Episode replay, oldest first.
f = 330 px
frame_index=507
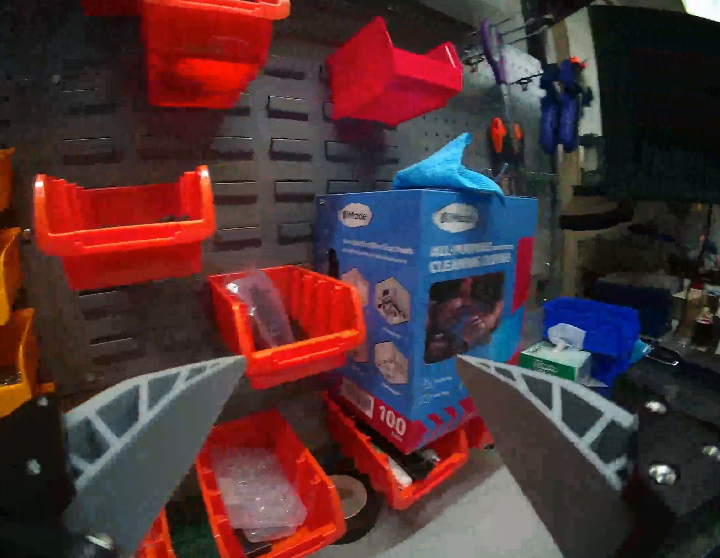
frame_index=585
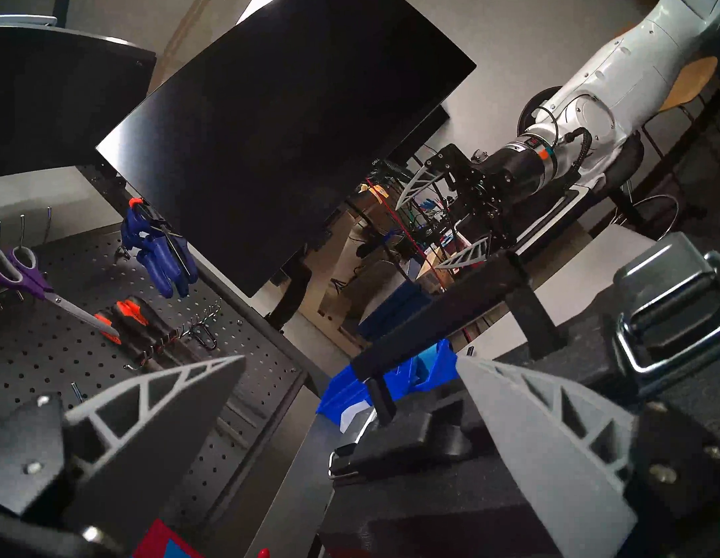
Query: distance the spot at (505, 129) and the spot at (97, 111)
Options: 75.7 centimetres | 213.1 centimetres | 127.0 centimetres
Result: 213.1 centimetres
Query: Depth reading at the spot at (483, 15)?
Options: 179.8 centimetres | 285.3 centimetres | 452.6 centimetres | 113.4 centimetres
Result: 179.8 centimetres
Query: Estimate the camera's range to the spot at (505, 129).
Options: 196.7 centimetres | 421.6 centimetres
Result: 196.7 centimetres
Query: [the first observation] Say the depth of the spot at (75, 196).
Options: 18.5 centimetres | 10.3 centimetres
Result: 18.5 centimetres
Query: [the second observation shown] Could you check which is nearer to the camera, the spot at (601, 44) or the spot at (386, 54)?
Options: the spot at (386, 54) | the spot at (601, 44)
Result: the spot at (386, 54)
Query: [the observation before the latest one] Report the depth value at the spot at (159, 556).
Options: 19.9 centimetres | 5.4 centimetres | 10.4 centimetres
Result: 19.9 centimetres
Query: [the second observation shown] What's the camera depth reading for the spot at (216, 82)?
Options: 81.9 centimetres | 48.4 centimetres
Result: 48.4 centimetres
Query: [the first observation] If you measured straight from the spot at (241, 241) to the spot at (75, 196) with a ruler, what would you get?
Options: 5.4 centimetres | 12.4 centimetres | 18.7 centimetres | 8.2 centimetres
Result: 18.7 centimetres
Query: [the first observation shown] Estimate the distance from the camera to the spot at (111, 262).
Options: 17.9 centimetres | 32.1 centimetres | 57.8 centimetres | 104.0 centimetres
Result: 17.9 centimetres
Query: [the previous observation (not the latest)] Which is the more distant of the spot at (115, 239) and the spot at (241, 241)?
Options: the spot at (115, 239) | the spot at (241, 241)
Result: the spot at (241, 241)
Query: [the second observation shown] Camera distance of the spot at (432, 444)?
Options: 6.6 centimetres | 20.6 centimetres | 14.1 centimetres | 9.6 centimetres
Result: 14.1 centimetres
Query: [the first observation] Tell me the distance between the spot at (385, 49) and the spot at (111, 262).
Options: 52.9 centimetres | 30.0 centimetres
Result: 30.0 centimetres
